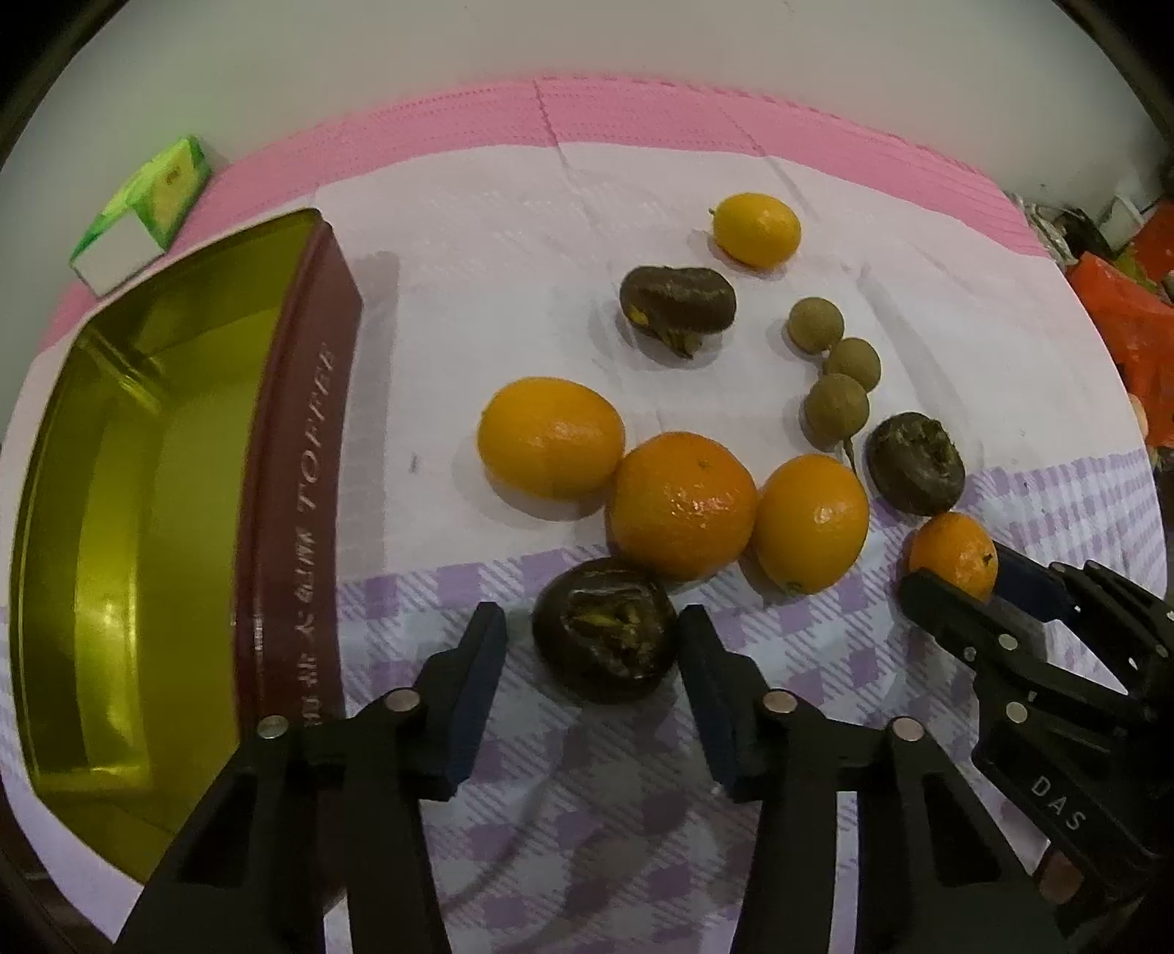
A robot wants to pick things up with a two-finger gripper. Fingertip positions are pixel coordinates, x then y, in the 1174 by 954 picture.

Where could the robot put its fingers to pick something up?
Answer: [[570, 313], [765, 337]]

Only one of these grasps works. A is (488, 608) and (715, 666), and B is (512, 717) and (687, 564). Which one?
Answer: A

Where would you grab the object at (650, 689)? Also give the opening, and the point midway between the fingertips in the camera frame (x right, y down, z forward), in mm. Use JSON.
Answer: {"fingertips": [[640, 418], [793, 652]], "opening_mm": 87, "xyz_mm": [39, 11, 130]}

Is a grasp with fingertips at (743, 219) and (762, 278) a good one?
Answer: Yes

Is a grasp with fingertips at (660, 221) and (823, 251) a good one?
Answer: Yes

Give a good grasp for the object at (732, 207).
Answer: [[702, 200], [802, 299]]

